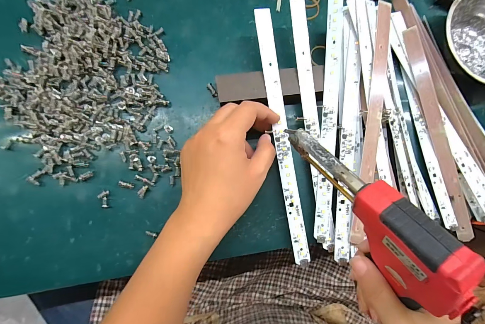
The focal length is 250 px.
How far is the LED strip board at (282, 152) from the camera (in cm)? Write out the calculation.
Edges: (261, 8), (302, 264)
True size ≈ 29.1 cm
Size in the image = sqrt((302 - 261)^2 + (264 - 8)^2) = 259 px
Depth = focal length * true size / size in the image = 250 * 29.1 / 259 = 28.1 cm
